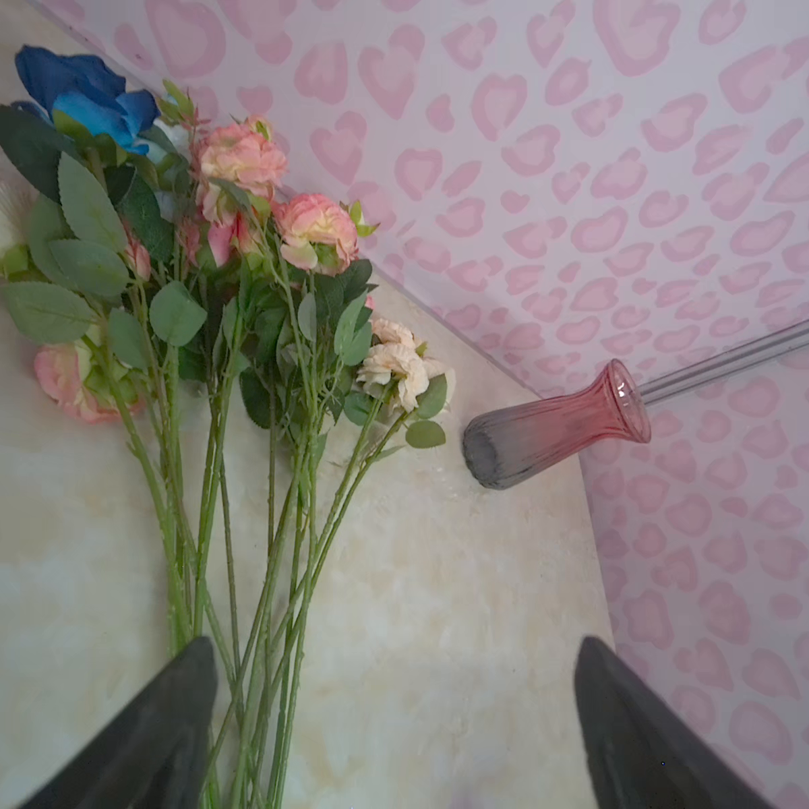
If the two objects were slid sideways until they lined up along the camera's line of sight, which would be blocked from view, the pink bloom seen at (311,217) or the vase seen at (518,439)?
the vase
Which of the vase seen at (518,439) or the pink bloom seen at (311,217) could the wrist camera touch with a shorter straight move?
the pink bloom
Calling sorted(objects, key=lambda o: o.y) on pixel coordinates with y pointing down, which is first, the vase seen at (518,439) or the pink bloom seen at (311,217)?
the pink bloom
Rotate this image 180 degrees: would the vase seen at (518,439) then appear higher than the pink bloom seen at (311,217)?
yes
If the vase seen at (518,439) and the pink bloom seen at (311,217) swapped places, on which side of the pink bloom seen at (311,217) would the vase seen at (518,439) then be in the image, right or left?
left
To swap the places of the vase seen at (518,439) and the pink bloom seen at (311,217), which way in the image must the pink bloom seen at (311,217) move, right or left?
right
